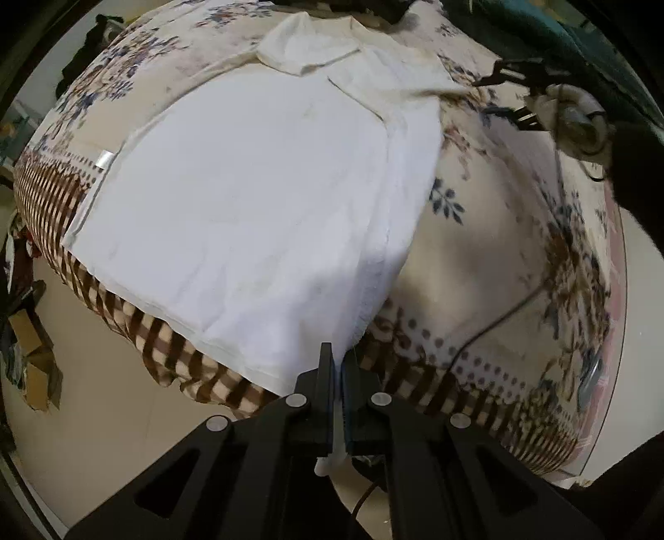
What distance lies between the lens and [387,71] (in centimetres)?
27.6

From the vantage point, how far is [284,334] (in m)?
0.195

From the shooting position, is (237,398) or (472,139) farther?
(472,139)

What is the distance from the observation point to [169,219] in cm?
20.1

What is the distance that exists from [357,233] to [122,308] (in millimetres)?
252

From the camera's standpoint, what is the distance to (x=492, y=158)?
0.288 m

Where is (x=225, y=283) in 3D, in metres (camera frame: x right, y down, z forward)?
(-0.090, 0.001, 0.198)

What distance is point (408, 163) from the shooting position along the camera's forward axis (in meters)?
0.233

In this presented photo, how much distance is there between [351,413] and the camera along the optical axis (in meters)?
0.077

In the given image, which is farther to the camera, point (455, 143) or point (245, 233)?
point (455, 143)

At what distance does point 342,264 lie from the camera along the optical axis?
21.1cm

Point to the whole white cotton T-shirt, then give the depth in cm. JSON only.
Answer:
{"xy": [257, 200], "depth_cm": 21.7}

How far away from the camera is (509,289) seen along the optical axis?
0.856ft

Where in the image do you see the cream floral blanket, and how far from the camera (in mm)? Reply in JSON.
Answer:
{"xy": [498, 258], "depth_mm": 264}

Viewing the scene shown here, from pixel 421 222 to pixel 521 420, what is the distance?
0.305 metres

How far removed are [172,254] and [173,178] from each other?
0.085 m

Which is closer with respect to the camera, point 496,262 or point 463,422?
point 463,422

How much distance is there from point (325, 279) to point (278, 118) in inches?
7.55

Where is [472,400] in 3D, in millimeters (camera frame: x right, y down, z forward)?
(157, 134, 234)
